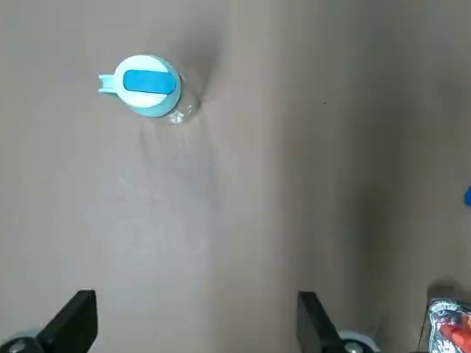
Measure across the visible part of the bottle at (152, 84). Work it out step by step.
True size: about 6.4 cm
Edges: (137, 113), (166, 61)
Size in pixels = sqrt((166 - 137)^2 + (113 - 61)^2) = 60 px
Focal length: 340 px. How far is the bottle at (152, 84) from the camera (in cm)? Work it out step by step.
Depth = focal length * true size / size in pixels = 340 * 6.4 / 60 = 36.3 cm
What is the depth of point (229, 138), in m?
0.55
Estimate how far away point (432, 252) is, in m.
0.57
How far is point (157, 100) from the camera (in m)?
0.35
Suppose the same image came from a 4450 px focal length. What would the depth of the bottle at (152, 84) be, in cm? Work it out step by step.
Depth = focal length * true size / size in pixels = 4450 * 6.4 / 60 = 474.7 cm
